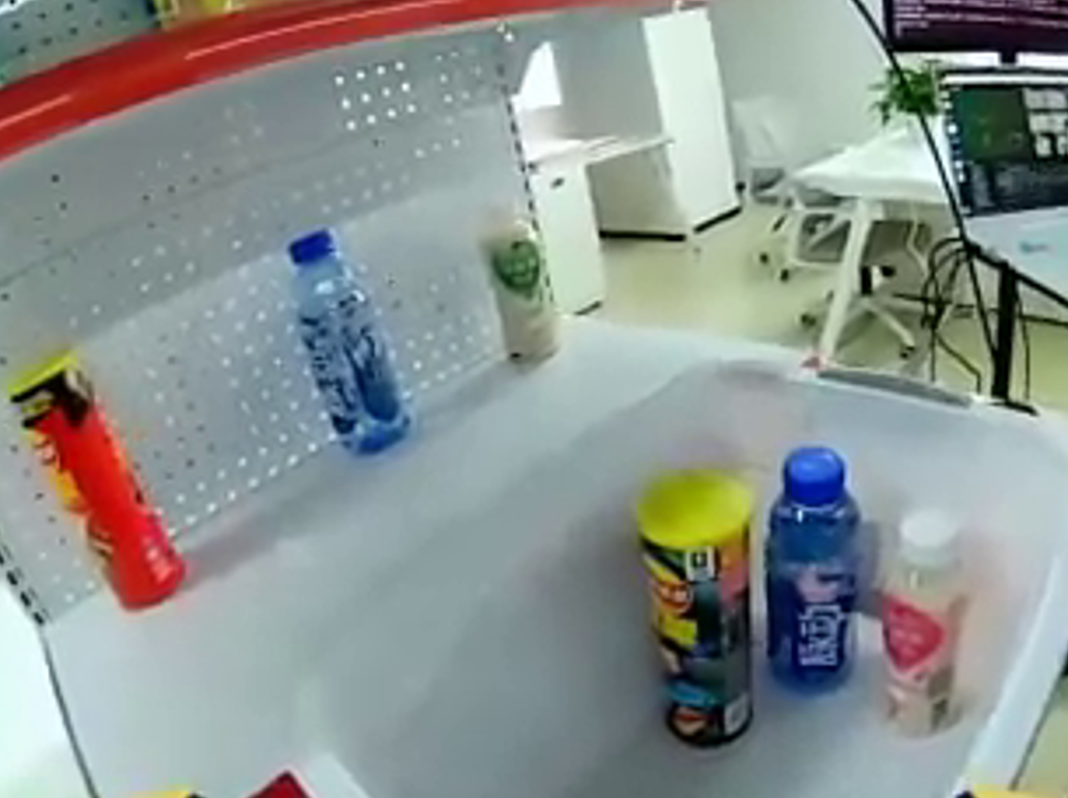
1. In this photo, which edge of the yellow-and-black chip can near (x=698, y=607) faces toward the laptop near (x=1038, y=159): left or right?
right
2. Suppose I rotate this shot 90° clockwise to make it portrait. Will the red can near (x=96, y=484) sit lower or higher in the frame than the yellow-and-black chip can near (x=698, y=607)?
higher
3. Would the laptop near (x=1038, y=159) need a longer hook than the blue bottle near (x=814, y=568) to pull it in to the camera?
yes
4. Which way would you flick the laptop near (x=1038, y=159), right or left from the camera's view, to shrink its gap to the blue bottle near (x=814, y=568)?
left
5. Two claims: the red can near (x=96, y=484) is to the left of the small pink-labelled bottle near (x=926, y=621), or the red can near (x=96, y=484) is to the right of the small pink-labelled bottle near (x=926, y=621), from the camera's view. Which direction appears in the true claim: right or left?
left
6. In a list sorted by decreasing x-coordinate, would an object exactly at the image centre come before or after the small pink-labelled bottle near (x=926, y=621)?
after
